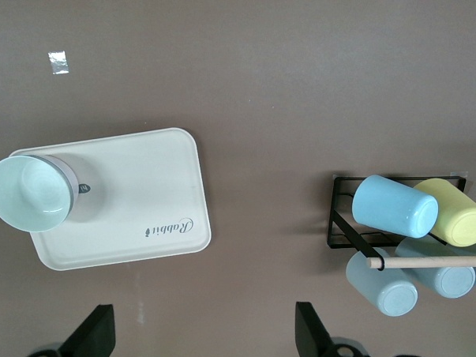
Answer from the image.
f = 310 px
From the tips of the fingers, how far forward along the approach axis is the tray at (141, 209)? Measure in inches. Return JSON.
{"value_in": 14.1}
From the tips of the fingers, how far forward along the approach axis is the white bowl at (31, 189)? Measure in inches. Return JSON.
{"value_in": 12.7}
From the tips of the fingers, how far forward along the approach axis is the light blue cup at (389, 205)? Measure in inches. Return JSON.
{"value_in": 9.2}
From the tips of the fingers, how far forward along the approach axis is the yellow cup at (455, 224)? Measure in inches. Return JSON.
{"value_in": 8.8}
